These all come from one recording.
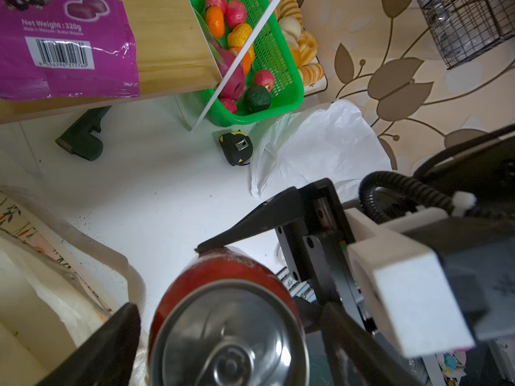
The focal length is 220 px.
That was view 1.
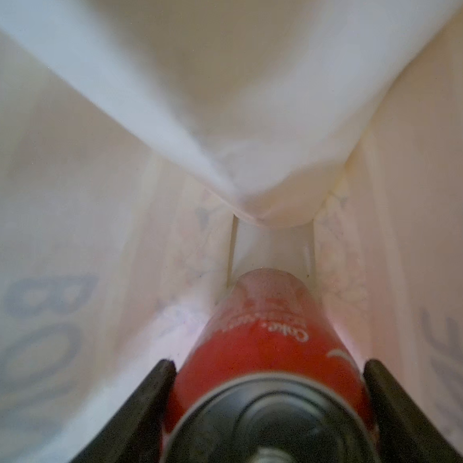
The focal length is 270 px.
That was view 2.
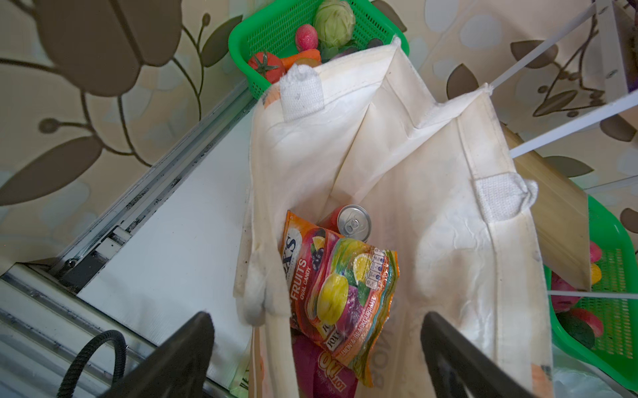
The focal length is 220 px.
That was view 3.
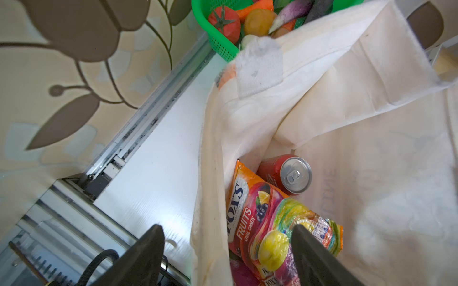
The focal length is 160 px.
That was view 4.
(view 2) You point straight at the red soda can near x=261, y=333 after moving 0.002 m to the left and 0.030 m up.
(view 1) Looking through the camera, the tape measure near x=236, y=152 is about 0.490 m away.
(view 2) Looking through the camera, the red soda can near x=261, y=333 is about 0.073 m away.
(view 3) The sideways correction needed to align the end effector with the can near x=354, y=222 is 0.055 m to the right.
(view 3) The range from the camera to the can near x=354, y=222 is 0.318 m.
